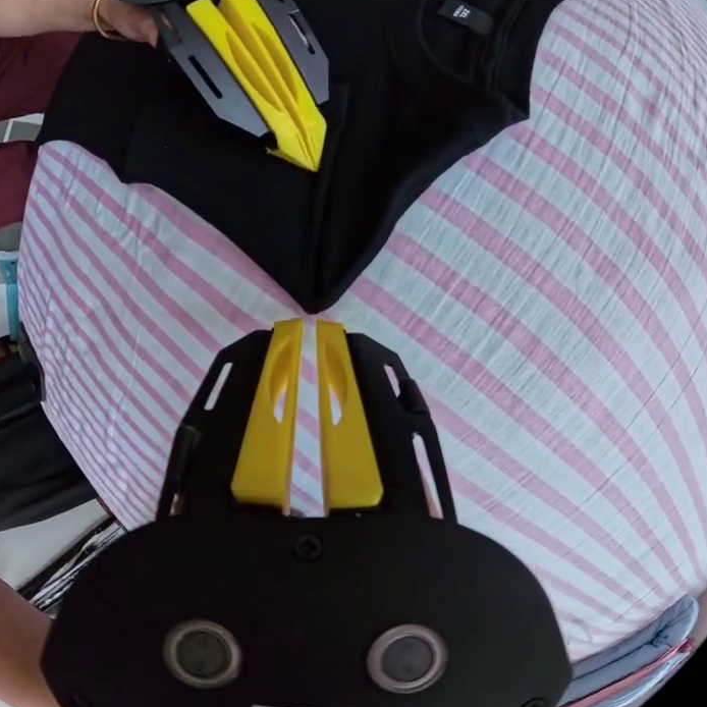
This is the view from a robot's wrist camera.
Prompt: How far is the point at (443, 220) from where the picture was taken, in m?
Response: Maybe 0.205 m.

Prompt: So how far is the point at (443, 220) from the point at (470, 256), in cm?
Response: Best guess: 3.5 cm.

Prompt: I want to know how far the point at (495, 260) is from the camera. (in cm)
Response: Somewhere near 20.4 cm.

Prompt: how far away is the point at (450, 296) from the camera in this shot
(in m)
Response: Maybe 0.220 m.

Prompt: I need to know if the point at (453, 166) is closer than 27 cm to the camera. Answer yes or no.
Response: yes

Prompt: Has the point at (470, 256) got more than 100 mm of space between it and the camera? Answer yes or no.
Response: yes

